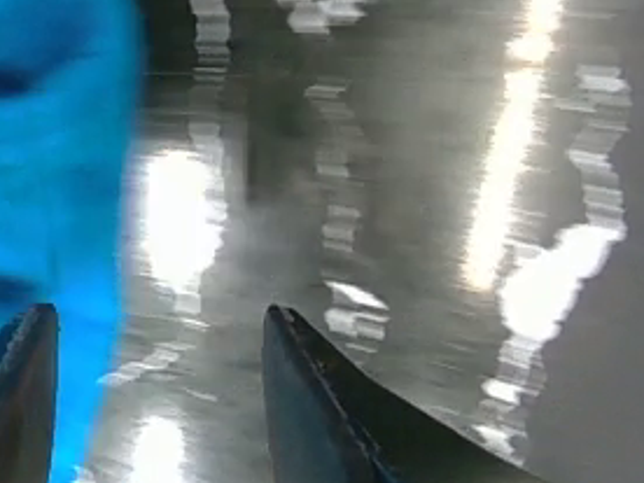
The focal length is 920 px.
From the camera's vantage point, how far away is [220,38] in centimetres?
15.1

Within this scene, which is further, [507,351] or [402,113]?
[507,351]

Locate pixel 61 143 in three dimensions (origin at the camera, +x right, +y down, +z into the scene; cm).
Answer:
(-3.9, -1.5, 13.4)

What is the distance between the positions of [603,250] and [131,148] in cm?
9.3

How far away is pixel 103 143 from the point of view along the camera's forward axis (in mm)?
141

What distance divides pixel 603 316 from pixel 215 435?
0.083 metres

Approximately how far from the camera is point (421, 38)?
15.8 centimetres

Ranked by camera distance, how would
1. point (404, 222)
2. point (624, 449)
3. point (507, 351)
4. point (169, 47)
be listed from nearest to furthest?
point (169, 47) < point (404, 222) < point (507, 351) < point (624, 449)

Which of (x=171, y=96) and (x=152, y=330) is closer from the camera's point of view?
(x=171, y=96)

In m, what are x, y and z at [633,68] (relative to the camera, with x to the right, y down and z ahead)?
(0.053, -0.030, 0.168)

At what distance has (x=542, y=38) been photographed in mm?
161

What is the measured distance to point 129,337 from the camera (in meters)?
0.181

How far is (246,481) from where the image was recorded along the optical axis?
0.207 metres

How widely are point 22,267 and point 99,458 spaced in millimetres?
67

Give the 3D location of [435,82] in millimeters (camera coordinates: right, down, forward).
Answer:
(19, -28, 163)

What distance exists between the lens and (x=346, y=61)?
0.157 metres

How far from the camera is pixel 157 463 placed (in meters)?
0.200

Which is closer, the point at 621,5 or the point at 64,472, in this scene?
the point at 621,5

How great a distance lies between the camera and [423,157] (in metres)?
0.170

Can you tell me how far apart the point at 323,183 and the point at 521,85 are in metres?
0.038

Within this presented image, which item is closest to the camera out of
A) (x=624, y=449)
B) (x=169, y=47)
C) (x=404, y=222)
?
(x=169, y=47)

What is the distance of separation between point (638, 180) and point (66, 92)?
4.24 inches

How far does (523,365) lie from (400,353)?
0.087 ft
